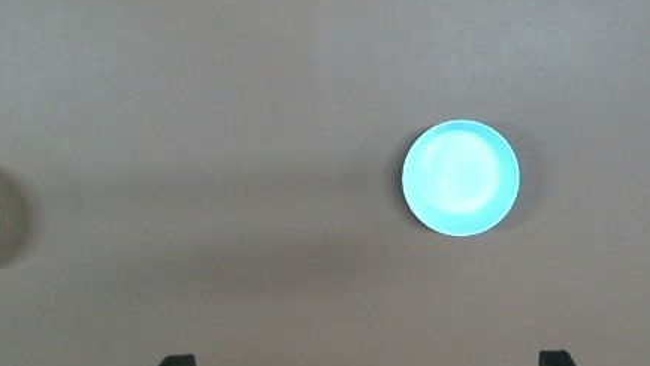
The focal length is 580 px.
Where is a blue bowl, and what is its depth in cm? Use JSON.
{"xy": [460, 168], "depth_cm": 62.7}
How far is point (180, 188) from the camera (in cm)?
64.5
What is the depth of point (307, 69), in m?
0.627
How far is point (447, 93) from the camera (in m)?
0.628
